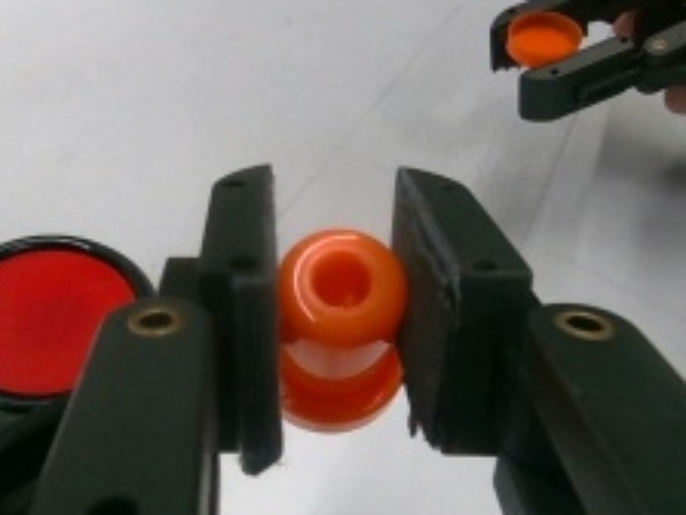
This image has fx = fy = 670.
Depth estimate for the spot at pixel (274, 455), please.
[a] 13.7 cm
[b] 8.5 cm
b
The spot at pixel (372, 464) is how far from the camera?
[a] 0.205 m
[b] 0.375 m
a
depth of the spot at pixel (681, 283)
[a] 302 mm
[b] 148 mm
a
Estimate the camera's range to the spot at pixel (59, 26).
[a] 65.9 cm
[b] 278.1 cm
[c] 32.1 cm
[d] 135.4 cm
c
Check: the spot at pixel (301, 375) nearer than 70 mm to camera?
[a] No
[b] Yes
a
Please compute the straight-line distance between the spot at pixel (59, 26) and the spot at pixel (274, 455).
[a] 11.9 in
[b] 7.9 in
a
